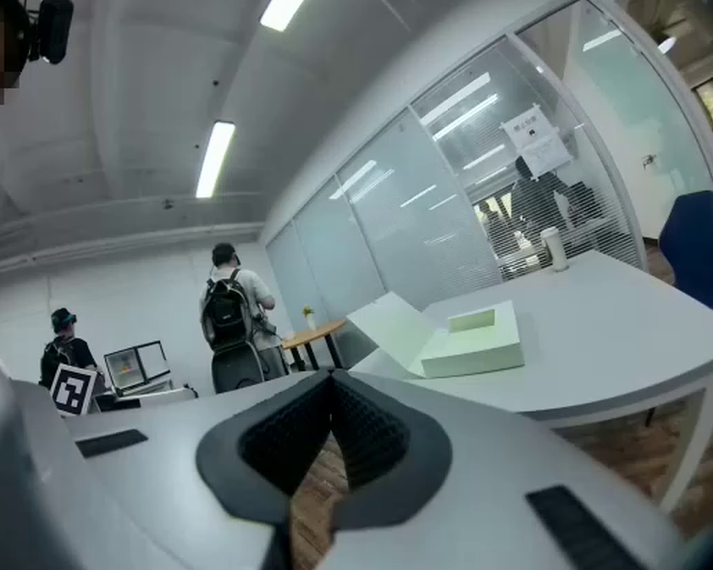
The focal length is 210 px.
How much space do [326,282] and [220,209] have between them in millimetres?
2396

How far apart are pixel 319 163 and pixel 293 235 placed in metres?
1.108

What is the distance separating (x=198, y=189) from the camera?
192.4 cm

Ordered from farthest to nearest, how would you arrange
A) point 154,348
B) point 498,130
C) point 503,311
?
1. point 154,348
2. point 498,130
3. point 503,311

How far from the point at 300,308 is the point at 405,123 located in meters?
2.828

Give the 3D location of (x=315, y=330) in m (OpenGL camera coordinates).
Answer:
(-0.438, -0.503, -2.241)

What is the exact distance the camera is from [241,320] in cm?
118.7

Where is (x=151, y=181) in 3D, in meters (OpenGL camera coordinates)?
(-2.856, 1.422, -1.915)

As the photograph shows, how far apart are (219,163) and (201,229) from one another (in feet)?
3.818

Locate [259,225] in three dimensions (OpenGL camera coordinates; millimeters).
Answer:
(-1585, 965, -3102)

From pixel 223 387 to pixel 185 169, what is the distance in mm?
2941

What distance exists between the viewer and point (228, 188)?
2865 millimetres

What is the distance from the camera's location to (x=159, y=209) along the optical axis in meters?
2.279

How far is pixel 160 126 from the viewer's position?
1369 millimetres

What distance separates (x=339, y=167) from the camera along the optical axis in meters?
2.102

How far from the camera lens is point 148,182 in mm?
1909

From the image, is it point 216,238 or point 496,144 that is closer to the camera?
point 496,144

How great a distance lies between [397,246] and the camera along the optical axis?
77.21 inches

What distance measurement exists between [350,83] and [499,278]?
7.854ft

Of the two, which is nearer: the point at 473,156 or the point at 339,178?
the point at 473,156

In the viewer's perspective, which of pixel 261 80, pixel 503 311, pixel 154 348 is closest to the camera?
pixel 503 311

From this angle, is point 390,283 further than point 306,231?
No

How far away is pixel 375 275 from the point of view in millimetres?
2208
